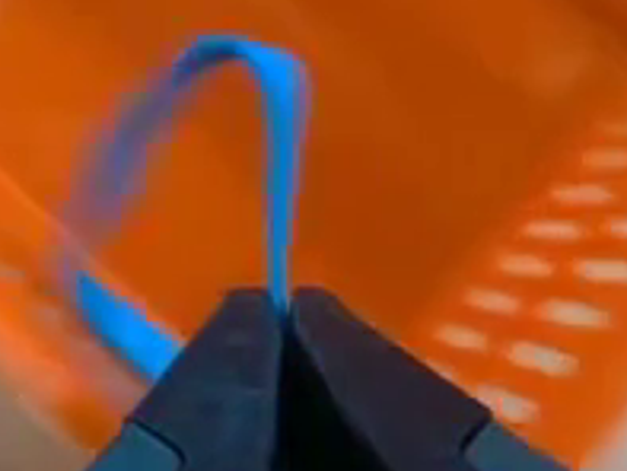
Can you tell how much farther the camera is from the spot at pixel 151,265 than from the spot at pixel 450,424? (in centimetres)
8.7
Which would the camera see as farther away: the spot at pixel 587,106 or the spot at pixel 14,377?
spot at pixel 587,106
Camera distance of the spot at pixel 421,132? (in centimetres)
17.2
Which of the spot at pixel 342,364 or the spot at pixel 243,224 is the shorter distance from the camera?
spot at pixel 342,364
Please estimate how far the spot at pixel 151,265 lies from the spot at pixel 587,106. (in centimetres)
7.5
Judging from the image, how far is the spot at pixel 14,377 from the spot at pixel 421,132? (in centimetres)
8.7
